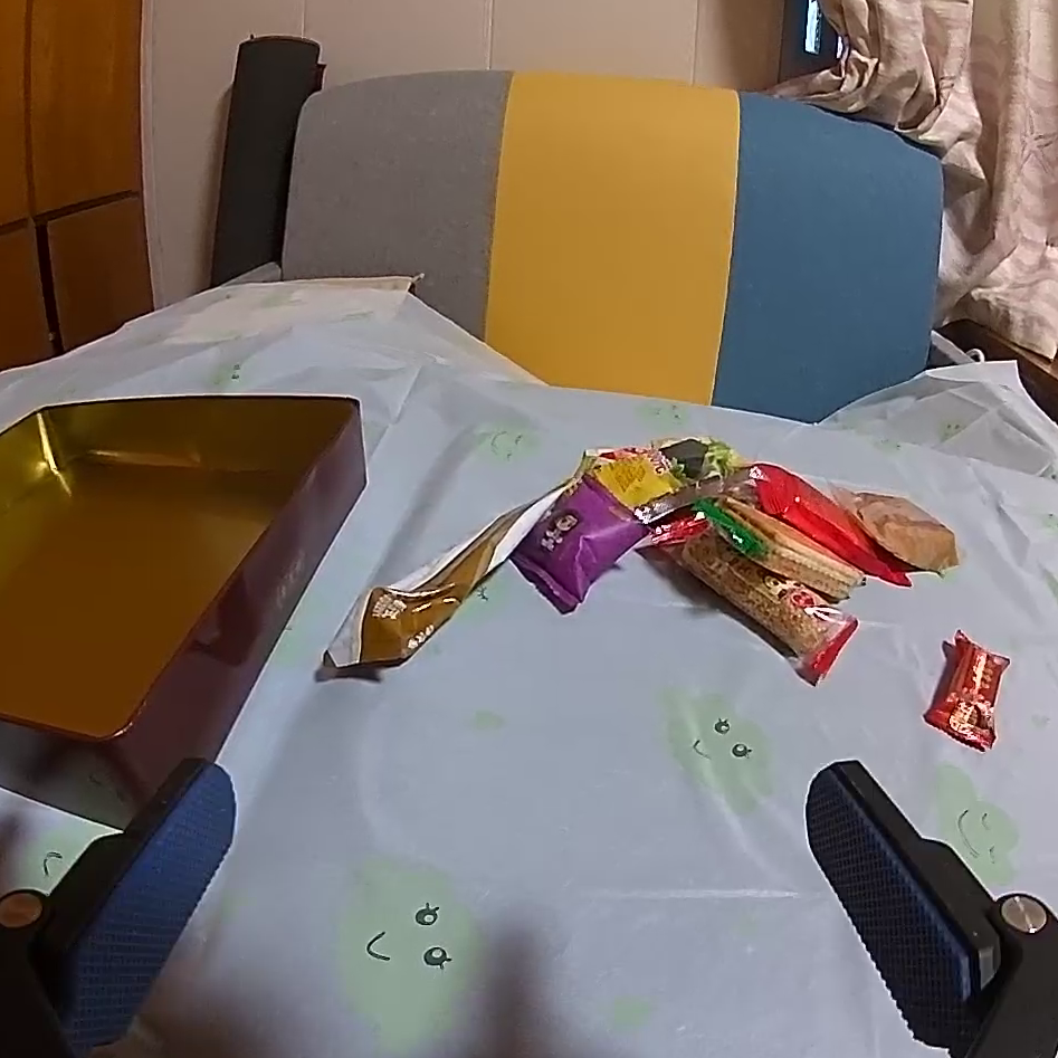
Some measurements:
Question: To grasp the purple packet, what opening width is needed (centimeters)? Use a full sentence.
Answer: The purple packet has a width of 4.2 cm.

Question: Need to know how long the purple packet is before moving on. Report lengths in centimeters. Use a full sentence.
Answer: The actual length of the purple packet is close to 6.1 cm.

